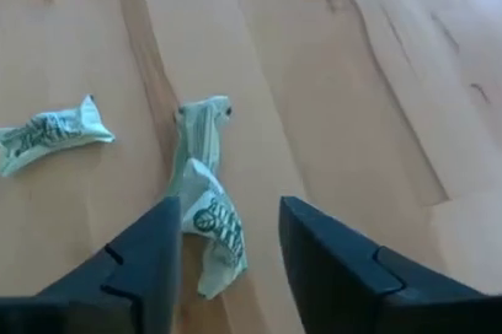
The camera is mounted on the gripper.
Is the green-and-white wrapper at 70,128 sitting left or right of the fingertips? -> Left.
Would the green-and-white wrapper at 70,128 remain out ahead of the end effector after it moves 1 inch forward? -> Yes.
